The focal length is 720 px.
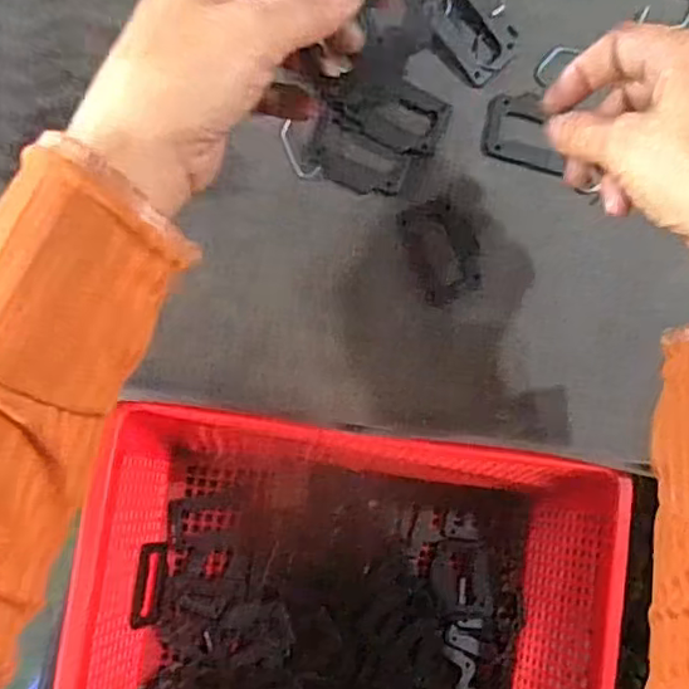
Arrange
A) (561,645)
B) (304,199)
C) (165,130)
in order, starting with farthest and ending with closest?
(561,645) → (304,199) → (165,130)

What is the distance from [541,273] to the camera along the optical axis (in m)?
0.389

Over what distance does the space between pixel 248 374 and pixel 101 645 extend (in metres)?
0.170

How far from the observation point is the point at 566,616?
432 millimetres

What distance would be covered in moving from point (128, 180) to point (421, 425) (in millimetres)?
187

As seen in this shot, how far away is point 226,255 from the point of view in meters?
0.381

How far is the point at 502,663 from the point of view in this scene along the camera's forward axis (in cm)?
46.9

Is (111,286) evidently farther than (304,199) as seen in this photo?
No

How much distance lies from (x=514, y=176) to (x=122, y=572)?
1.017ft

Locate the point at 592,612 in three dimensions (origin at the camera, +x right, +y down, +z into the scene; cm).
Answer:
(15.0, 16.1, 40.6)

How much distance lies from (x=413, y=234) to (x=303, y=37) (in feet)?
0.414

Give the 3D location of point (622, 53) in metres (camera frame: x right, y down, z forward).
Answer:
(0.114, -0.117, 0.305)

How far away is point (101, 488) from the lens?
379 mm

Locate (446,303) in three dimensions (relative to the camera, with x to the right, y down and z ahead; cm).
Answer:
(5.5, -2.1, 38.7)

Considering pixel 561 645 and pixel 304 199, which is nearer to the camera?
pixel 304 199

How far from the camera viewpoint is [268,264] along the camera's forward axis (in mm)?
381

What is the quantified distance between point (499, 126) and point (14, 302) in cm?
26.3

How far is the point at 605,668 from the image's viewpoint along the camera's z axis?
388 millimetres

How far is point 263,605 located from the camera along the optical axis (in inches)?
17.94

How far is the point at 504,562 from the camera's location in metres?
0.484

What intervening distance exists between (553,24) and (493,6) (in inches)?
1.37

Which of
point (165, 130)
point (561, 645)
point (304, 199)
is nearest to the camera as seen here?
point (165, 130)
